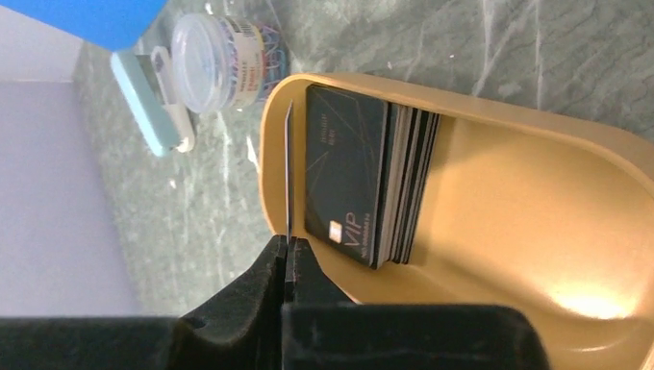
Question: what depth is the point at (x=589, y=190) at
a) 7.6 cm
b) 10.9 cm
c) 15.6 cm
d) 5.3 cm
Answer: c)

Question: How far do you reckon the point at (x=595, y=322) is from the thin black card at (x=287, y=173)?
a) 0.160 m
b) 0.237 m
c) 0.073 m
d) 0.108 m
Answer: a)

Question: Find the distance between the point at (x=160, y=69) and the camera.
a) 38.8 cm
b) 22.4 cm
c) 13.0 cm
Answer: a)

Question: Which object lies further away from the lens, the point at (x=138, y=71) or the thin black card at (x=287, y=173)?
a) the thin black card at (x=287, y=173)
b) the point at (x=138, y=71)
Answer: b)

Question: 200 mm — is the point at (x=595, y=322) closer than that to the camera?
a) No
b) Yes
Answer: b)

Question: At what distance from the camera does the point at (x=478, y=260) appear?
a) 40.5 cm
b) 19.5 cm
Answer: b)

